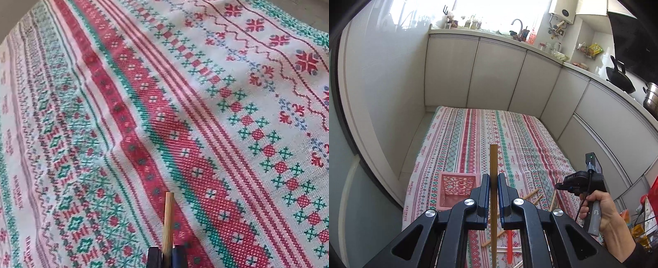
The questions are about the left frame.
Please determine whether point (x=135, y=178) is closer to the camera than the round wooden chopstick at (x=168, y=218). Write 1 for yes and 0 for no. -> 0
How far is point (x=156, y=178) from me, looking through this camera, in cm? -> 15.0 cm
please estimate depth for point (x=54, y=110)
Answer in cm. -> 22.8 cm
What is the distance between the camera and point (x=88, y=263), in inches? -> 5.9 in
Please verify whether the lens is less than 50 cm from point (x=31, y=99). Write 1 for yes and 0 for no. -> 1
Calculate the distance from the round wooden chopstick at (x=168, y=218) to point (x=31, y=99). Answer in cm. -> 22.2 cm
